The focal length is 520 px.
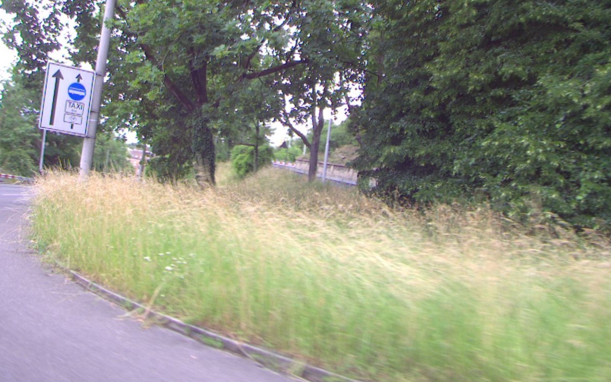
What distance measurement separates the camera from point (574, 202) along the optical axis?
10115 mm

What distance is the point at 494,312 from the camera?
390cm

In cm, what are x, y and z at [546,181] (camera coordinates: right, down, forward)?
(461, -18, 1059)

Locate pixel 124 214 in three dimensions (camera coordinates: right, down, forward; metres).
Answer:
(-2.35, 0.29, 6.53)

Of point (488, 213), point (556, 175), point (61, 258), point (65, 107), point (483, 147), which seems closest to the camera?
point (61, 258)

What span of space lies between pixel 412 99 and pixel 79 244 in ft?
31.0

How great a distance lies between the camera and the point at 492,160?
11894mm

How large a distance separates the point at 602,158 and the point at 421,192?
3.57m

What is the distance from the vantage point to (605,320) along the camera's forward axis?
417 centimetres

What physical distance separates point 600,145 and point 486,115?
323cm

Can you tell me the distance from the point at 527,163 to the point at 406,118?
4.20 metres

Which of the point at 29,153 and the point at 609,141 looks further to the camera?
the point at 29,153

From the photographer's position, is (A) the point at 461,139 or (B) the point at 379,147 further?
(B) the point at 379,147

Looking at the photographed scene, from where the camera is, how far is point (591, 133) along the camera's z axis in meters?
10.3

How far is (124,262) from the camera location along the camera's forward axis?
5.98 metres

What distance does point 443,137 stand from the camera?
14.0m

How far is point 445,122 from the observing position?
45.5ft

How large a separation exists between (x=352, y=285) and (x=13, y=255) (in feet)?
19.6

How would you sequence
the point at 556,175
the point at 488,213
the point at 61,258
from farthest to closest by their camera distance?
1. the point at 556,175
2. the point at 488,213
3. the point at 61,258

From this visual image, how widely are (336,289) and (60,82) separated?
11.5 meters

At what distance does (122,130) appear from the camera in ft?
98.2

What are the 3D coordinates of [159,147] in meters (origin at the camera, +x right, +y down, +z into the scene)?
(-6.38, -1.83, 22.22)

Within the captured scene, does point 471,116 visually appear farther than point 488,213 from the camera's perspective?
Yes
